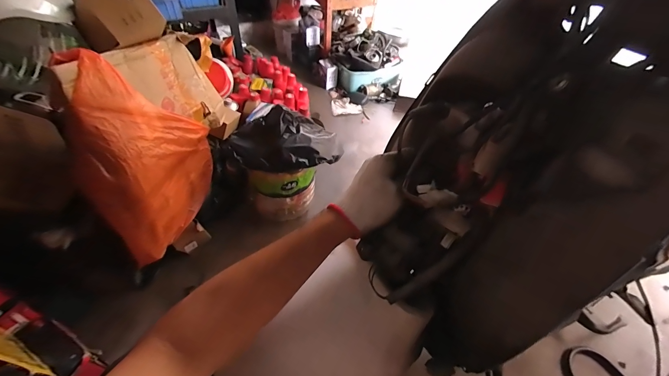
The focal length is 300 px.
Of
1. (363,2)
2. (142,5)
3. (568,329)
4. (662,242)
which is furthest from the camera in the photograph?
(363,2)

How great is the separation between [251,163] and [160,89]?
13.12 inches

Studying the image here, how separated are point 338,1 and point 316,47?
1.043ft

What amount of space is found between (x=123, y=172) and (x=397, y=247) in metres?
0.633

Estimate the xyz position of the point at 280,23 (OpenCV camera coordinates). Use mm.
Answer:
(-400, -1220, 2210)

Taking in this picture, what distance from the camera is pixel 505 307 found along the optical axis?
1.118 ft

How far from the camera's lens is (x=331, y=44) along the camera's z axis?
203.3 cm

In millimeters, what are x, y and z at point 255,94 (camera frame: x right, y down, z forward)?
(-376, -447, 1425)

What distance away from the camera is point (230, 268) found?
348 millimetres

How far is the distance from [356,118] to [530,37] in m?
1.530

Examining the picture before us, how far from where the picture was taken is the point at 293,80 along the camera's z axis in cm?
162.6

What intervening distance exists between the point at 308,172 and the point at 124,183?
0.538m

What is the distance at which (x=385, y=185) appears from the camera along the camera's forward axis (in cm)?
36.2

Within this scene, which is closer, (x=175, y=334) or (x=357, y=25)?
(x=175, y=334)

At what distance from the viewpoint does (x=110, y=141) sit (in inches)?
24.91

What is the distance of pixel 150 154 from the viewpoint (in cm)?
72.7

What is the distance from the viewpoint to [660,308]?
1.105m

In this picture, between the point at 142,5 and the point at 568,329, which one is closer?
the point at 142,5

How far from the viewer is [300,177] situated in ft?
3.427

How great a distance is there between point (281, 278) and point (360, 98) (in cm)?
174.6

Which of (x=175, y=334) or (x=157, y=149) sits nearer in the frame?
(x=175, y=334)

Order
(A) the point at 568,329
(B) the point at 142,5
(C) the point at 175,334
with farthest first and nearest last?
(A) the point at 568,329
(B) the point at 142,5
(C) the point at 175,334

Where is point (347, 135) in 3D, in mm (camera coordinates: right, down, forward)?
(81, -325, 1836)
